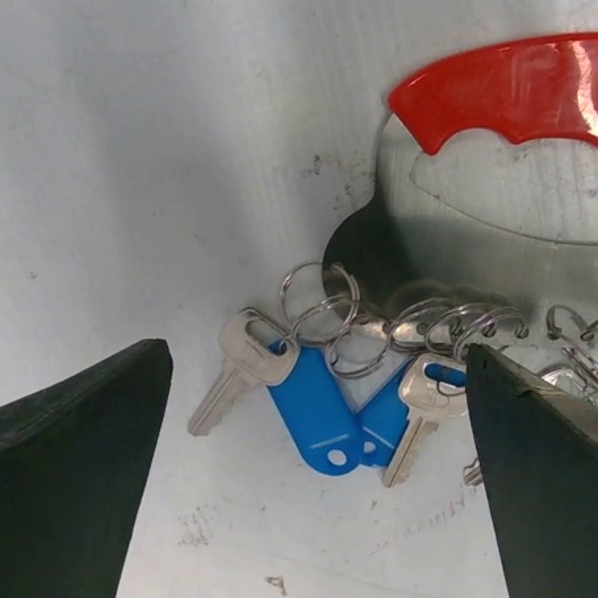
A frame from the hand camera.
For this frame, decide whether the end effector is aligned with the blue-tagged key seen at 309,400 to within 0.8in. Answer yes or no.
No.
